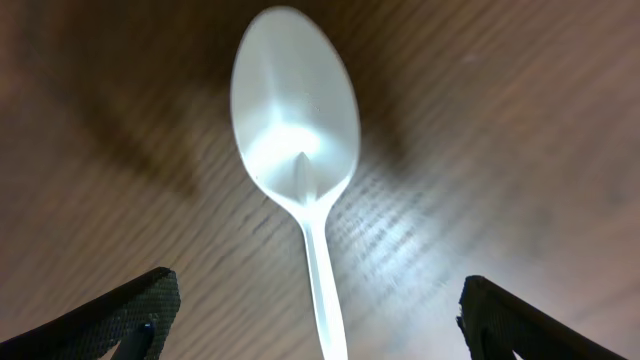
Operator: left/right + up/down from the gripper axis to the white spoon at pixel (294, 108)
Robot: left: 0.7 cm, then up: 4.9 cm
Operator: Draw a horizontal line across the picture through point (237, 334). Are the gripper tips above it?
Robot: yes
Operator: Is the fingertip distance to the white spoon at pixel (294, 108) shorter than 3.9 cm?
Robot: no
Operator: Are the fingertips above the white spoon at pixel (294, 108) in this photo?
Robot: no
